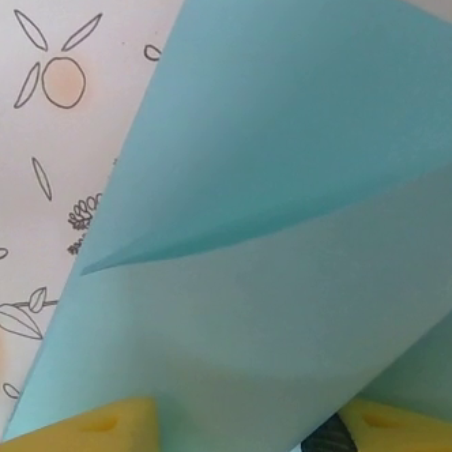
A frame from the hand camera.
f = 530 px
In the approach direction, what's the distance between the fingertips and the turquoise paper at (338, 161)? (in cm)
1.0 centimeters
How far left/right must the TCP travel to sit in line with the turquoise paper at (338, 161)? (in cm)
Right: 1.5 centimeters
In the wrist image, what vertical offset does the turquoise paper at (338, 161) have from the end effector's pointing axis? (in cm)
Up: 4.4 centimeters
